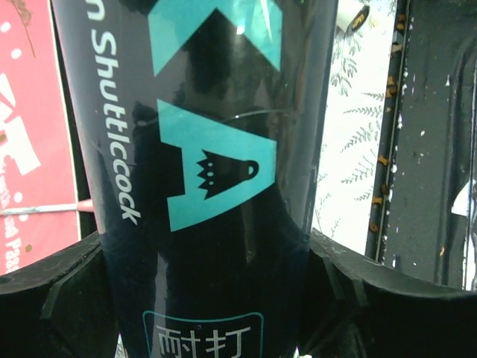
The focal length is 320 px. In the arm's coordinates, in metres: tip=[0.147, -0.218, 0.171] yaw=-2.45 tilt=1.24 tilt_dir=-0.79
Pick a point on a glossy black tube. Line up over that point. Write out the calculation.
Glossy black tube: pixel (196, 74)
Spot straight below the gripper: (212, 222)
Offset right in the picture ~ 0.023 m (measured in the arm's xy plane; from this camera angle, the point appears left of the landing spot)
Offset up in the picture ~ 0.003 m
Picture right, in the arm's axes = (cos(yaw), sin(yaw)) = (cos(-2.45), sin(-2.45)) = (-0.770, -0.638)
Picture up, in the arm's axes = (-sin(yaw), cos(yaw)) = (0.638, -0.770)
Move = offset right * picture right + offset up * picture up = 0.023 * (-0.770, -0.638) + 0.003 * (0.638, -0.770) = (-0.016, -0.017) m
Target = tip + move = (0.147, -0.218) + (-0.016, -0.017) = (0.131, -0.235) m
Length of the move = sqrt((-0.016)**2 + (-0.017)**2) = 0.023 m
Lined up before moving (within 0.02 m)? 0.023 >= 0.02, so no
